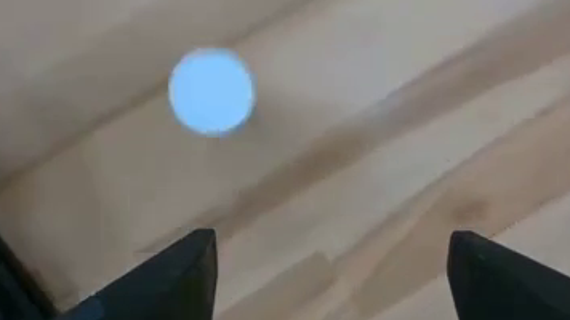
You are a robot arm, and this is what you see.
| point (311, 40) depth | 23 cm |
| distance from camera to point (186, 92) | 17 cm |
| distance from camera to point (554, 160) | 25 cm |
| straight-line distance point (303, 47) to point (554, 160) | 13 cm |
